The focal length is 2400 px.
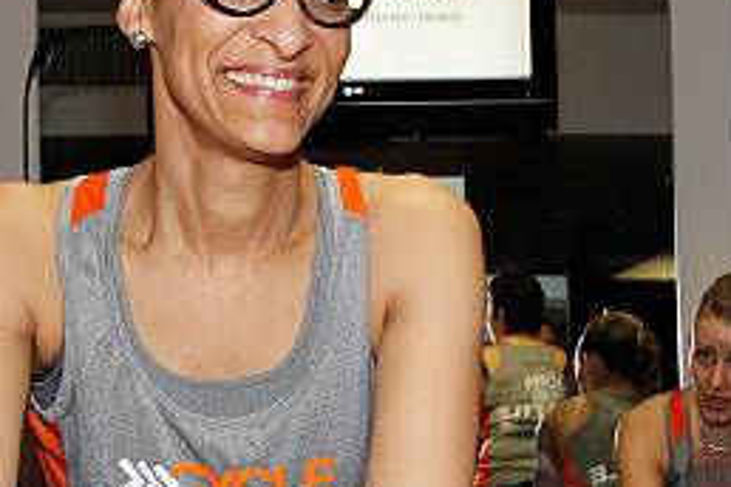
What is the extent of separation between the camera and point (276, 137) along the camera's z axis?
193 centimetres

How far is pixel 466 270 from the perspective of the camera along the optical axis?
1925mm

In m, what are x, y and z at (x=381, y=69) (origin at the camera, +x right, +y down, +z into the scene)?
(0.03, -0.37, 5.13)

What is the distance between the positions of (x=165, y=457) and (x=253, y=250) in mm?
207

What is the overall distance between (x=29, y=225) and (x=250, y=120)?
0.64 ft

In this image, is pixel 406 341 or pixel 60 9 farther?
pixel 60 9

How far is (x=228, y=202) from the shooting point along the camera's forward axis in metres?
2.01

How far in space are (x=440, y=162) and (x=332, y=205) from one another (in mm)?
3074

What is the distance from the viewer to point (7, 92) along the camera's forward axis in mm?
5160

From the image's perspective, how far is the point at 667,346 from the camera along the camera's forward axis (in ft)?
16.8

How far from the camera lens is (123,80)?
509cm

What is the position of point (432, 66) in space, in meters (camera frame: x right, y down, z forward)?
(0.14, -0.38, 5.13)

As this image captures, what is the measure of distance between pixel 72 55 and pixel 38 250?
3.21 metres

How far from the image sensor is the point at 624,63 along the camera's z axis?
5.22m

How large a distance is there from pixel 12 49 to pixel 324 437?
338cm

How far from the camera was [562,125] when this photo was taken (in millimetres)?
5134

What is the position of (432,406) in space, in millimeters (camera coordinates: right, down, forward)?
(50, 123, 1806)

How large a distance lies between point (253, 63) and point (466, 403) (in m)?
0.33

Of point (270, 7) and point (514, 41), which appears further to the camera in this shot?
point (514, 41)

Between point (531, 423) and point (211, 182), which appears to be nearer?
point (211, 182)

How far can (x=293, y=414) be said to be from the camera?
1912 millimetres
